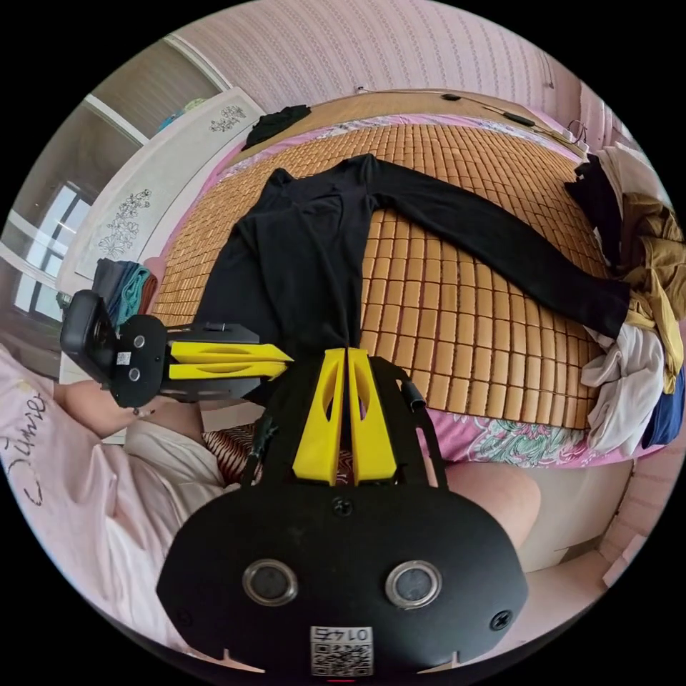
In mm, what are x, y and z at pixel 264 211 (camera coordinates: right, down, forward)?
(-188, -325, 382)

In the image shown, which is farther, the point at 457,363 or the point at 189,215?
the point at 189,215

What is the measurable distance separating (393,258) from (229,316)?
1.018ft

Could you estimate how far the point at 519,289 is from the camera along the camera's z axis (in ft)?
0.67

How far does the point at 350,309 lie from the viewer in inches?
10.75

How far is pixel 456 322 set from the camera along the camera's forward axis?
22.5cm

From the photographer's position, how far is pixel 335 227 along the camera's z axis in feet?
1.03

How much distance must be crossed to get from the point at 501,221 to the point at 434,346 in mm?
248

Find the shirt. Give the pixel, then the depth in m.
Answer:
(307, 250), 0.313 m

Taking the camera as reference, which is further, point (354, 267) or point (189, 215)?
point (189, 215)

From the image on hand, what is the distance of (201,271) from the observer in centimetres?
45.4

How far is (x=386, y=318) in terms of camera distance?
25.6 centimetres

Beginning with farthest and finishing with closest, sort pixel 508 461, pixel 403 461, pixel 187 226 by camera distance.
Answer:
pixel 187 226
pixel 508 461
pixel 403 461

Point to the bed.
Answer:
[457, 307]

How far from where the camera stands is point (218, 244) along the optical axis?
460 mm

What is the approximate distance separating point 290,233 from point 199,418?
453mm

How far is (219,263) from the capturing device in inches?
15.39

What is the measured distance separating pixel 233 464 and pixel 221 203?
866mm

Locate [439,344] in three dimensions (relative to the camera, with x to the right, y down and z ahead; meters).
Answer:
(0.114, -0.009, 0.225)
